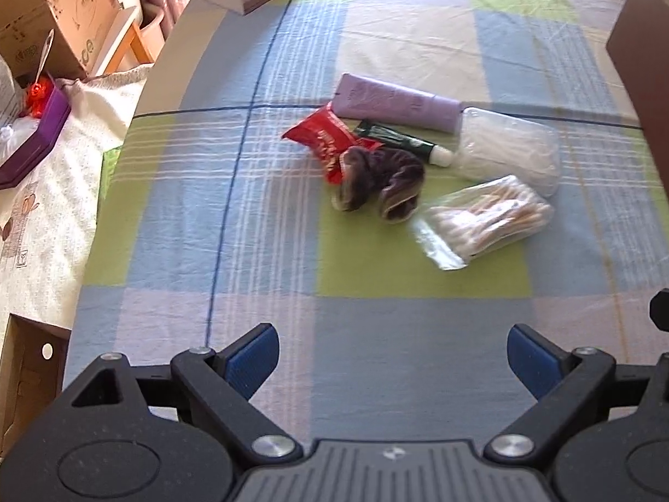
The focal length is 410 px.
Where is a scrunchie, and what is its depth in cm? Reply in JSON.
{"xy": [382, 177], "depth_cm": 27.3}
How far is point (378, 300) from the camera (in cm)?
26.7
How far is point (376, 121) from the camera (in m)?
0.339
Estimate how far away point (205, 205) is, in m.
0.294
